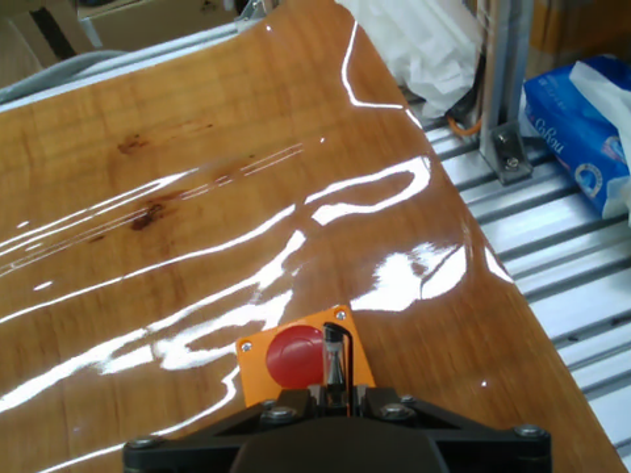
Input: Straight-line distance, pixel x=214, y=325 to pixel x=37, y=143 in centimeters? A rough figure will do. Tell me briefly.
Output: Roughly 31 centimetres in a straight line.
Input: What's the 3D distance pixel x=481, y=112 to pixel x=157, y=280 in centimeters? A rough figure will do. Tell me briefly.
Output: Around 31 centimetres.
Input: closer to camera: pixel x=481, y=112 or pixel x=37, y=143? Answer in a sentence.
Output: Pretty sure it's pixel x=481, y=112.
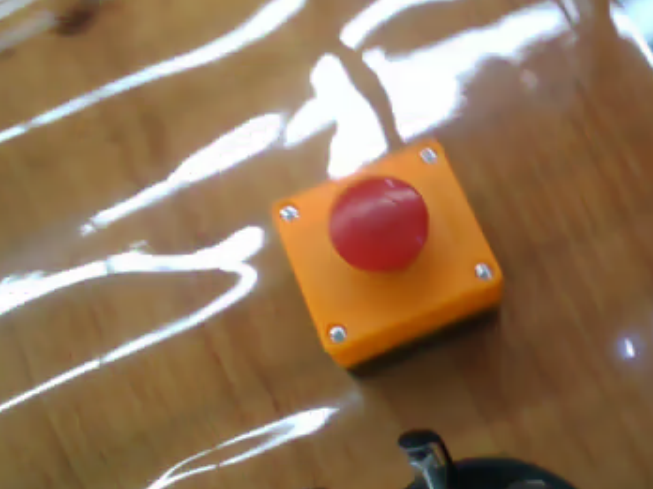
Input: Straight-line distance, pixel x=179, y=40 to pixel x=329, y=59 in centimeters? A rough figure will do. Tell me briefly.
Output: Roughly 8 centimetres in a straight line.
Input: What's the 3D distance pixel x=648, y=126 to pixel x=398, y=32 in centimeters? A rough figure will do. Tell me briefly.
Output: Around 13 centimetres.
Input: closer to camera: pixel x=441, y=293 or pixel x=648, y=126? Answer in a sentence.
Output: Pretty sure it's pixel x=441, y=293.
